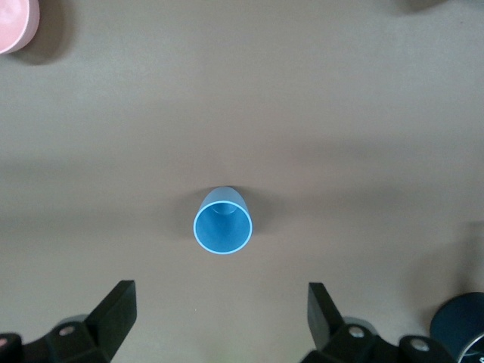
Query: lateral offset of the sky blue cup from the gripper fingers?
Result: Left: 0.021 meters
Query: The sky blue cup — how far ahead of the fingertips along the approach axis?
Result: 0.312 meters
